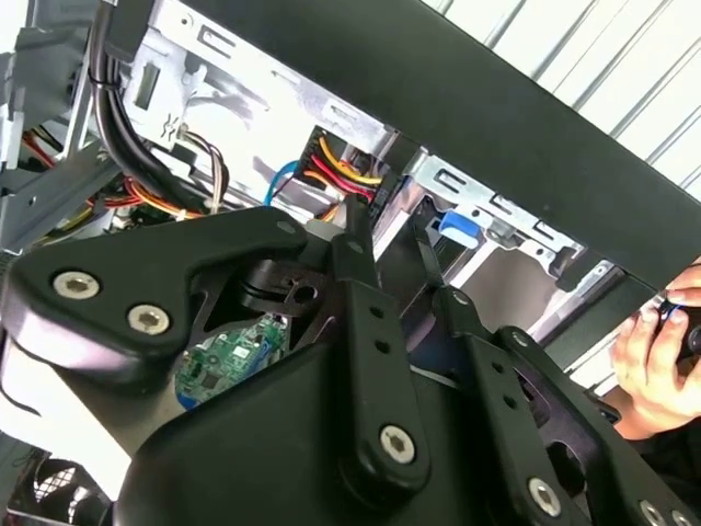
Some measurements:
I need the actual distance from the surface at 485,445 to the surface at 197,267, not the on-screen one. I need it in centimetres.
Approximately 6.2 centimetres.
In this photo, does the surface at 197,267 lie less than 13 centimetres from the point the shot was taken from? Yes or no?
Yes
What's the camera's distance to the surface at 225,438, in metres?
The depth is 0.061 metres.
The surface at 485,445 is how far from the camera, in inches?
About 3.0 inches from the camera.
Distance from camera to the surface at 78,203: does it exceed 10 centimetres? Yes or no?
Yes
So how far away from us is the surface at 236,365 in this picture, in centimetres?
That's 42.7 centimetres.
